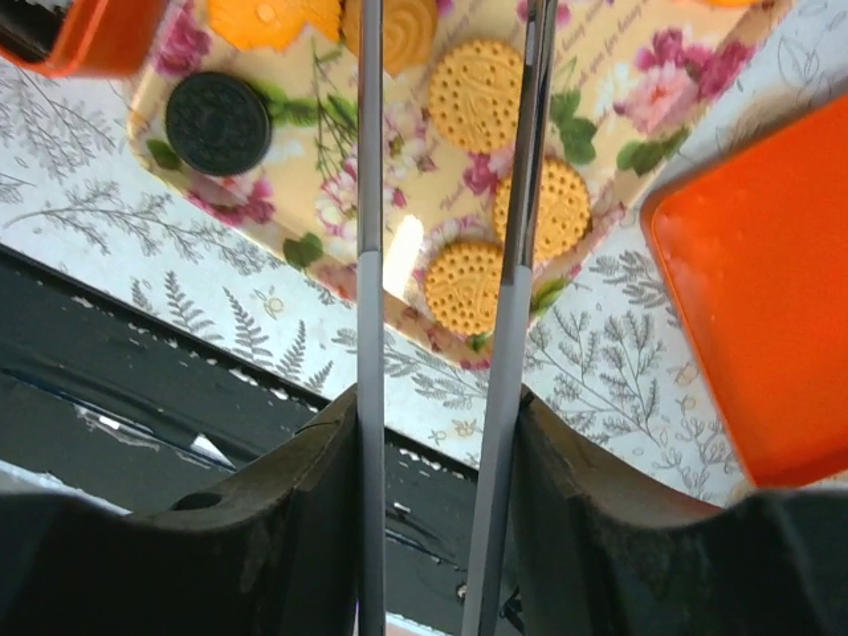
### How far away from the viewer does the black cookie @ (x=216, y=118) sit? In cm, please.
Estimated at 25.6cm.

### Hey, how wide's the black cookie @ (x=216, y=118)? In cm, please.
Looks like 4.7cm.

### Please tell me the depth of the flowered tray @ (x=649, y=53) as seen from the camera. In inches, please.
Roughly 10.2in from the viewpoint.

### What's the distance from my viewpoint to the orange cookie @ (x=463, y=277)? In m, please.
About 0.287m.

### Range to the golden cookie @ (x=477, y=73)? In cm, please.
Somewhere near 25.5cm.

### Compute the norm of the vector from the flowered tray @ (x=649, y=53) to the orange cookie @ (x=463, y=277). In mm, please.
Around 134mm.

